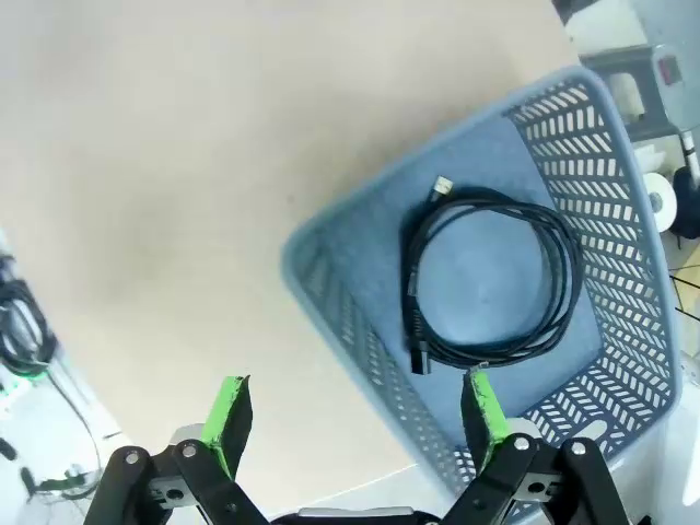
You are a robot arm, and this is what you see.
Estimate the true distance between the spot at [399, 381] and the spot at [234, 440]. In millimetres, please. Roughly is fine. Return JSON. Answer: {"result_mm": 223}
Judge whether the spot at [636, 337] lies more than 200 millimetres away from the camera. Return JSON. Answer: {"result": true}
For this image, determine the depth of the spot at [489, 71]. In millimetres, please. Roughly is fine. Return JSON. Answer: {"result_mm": 294}
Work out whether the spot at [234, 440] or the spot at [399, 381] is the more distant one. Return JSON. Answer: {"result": "spot at [399, 381]"}
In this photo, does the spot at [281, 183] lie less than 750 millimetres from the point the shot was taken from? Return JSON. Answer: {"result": true}
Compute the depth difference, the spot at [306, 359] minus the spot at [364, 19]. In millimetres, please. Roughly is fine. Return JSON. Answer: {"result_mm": 73}
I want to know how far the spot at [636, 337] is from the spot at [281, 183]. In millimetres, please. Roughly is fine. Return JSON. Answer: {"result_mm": 340}
